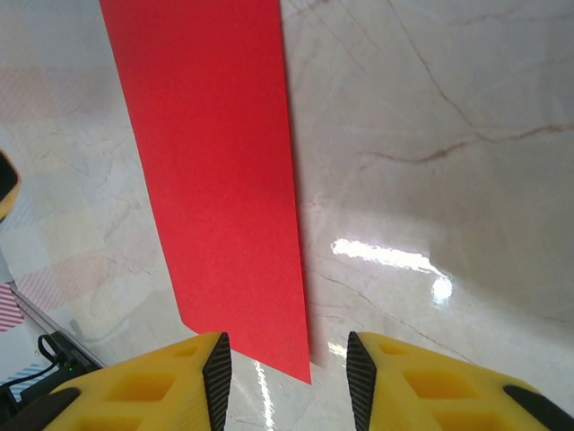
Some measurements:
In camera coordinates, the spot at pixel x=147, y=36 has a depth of 154 millimeters.
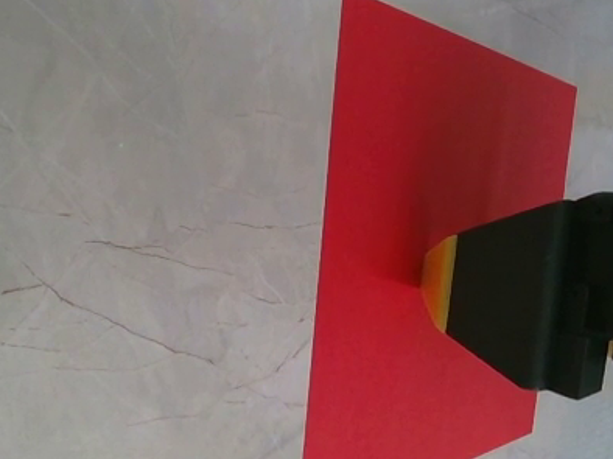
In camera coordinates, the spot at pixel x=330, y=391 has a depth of 220 millimeters.
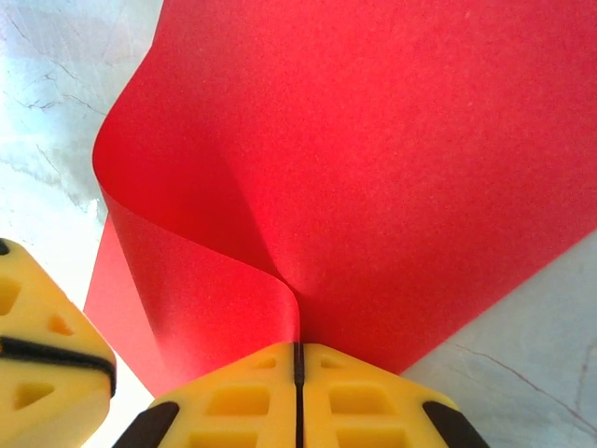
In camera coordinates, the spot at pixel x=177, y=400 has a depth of 64 millimeters.
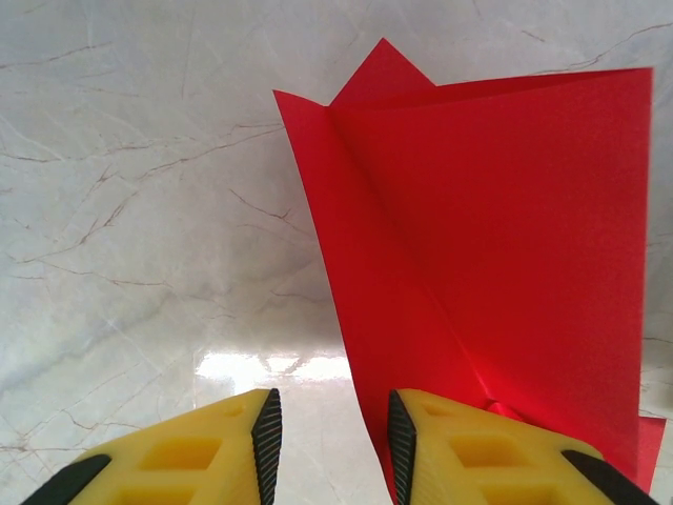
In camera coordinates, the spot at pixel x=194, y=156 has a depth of 111 millimeters.
